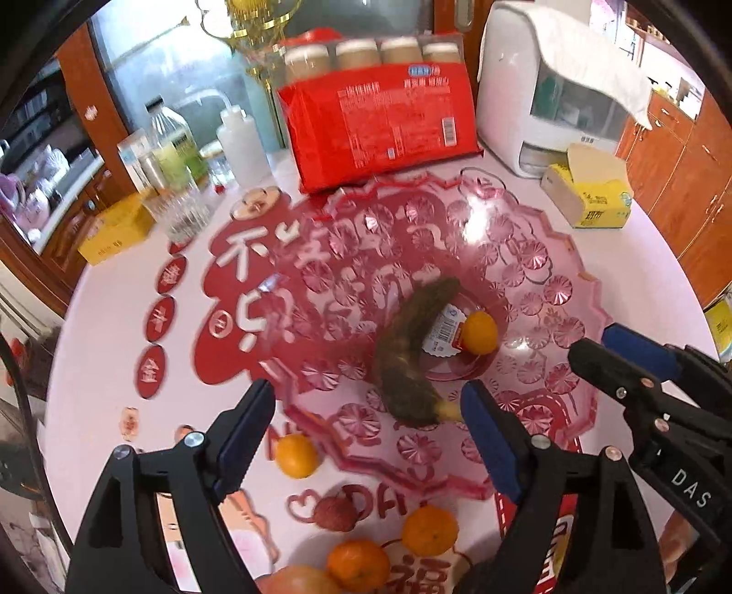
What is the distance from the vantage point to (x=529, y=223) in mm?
232

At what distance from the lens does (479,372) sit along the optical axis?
0.222m

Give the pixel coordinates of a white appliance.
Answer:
(548, 82)

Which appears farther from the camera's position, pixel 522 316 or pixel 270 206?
pixel 270 206

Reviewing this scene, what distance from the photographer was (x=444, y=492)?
0.406 ft

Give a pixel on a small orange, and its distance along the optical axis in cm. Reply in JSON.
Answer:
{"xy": [479, 333], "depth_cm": 21.5}

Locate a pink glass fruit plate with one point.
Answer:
(540, 255)

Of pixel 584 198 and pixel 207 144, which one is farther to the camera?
pixel 207 144

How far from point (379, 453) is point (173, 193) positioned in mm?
374

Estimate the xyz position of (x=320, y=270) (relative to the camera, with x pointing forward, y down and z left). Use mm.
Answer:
(235, -33, 38)

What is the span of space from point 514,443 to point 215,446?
0.091 m

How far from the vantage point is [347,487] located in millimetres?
185

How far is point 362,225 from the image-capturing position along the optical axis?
0.261 metres

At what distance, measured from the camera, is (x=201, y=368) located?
24.1cm

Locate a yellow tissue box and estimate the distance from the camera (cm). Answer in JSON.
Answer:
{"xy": [589, 200], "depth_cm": 26.6}

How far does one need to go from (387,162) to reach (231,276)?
0.242 m

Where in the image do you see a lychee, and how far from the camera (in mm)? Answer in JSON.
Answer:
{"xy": [336, 515], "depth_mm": 154}

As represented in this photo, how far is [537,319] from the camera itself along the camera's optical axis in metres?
0.217

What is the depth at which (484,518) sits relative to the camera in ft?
0.528

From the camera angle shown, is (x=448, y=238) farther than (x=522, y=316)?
Yes

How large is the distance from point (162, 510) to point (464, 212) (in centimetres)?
42.9

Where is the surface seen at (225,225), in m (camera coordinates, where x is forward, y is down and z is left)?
(0.344, -0.117, 0.193)
